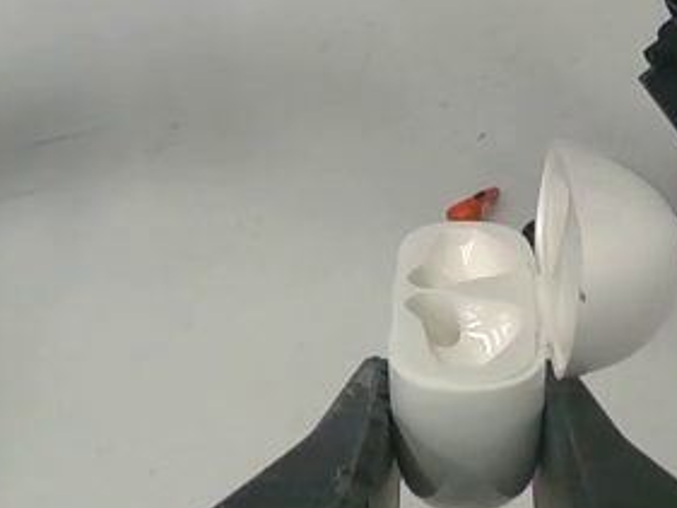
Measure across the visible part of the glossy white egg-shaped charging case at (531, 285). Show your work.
Physical size ≈ 4.7 cm
Endpoints: (402, 440), (626, 172)
Size in the image = √((626 - 402)² + (440 - 172)²) = 349 px
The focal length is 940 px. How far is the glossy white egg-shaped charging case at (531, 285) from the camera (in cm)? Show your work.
Depth = focal length × physical size / size in the image = 940 × 4.7 / 349 = 12.7 cm
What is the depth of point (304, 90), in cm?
52.1
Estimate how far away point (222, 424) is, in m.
0.359
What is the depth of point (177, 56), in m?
0.550
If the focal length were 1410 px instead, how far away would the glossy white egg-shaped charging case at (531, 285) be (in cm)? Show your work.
Depth = focal length × physical size / size in the image = 1410 × 4.7 / 349 = 19.0 cm
